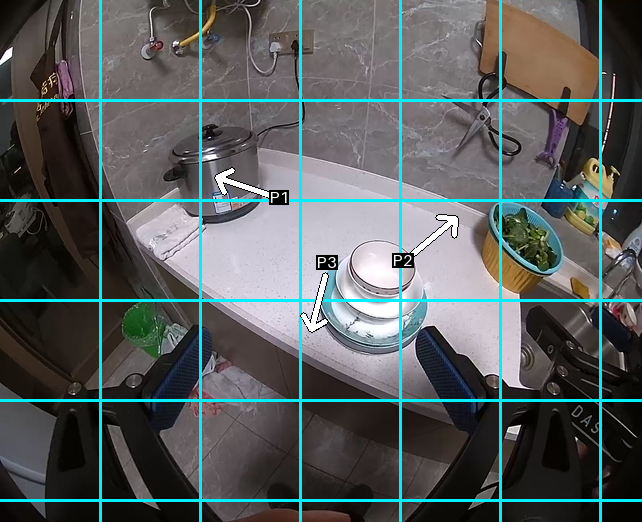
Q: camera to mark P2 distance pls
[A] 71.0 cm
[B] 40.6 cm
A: [A]
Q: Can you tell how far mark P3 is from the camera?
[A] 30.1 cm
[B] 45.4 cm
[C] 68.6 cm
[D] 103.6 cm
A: [B]
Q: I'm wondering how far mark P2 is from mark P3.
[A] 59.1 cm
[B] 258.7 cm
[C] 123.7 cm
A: [A]
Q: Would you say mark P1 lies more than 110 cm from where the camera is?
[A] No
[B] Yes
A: [A]
